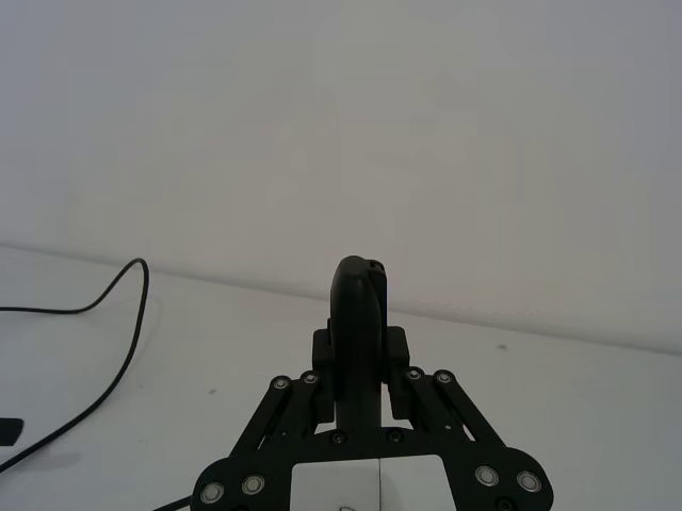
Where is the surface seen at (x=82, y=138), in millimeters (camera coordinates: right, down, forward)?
(-332, -149, 529)

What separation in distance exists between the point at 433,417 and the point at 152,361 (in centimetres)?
31.6

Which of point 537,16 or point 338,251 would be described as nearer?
point 537,16

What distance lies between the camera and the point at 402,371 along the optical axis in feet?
0.495

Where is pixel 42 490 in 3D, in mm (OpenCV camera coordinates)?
(-192, 150, 265)

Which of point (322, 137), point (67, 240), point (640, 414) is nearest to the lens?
point (640, 414)

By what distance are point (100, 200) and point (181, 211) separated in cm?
13.0

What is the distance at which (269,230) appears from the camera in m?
0.496

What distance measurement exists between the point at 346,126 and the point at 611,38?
0.748 feet

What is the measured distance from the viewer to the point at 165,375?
35.5 cm

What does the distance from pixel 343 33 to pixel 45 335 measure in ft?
1.336

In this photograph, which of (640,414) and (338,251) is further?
(338,251)

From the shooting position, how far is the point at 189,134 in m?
0.469

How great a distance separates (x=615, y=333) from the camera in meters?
0.413

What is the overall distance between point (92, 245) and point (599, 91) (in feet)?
2.076

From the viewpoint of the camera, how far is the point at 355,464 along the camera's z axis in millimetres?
103

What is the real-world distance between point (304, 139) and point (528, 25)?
0.224 m

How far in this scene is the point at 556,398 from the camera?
0.329m

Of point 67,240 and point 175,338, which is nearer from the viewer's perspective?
point 175,338

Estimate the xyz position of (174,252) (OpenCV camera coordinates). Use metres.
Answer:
(-0.226, -0.004, 0.559)

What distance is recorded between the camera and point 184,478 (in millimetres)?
275

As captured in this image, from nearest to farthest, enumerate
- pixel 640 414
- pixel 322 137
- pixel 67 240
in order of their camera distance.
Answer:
pixel 640 414
pixel 322 137
pixel 67 240

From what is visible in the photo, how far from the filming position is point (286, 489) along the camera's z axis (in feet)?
0.317
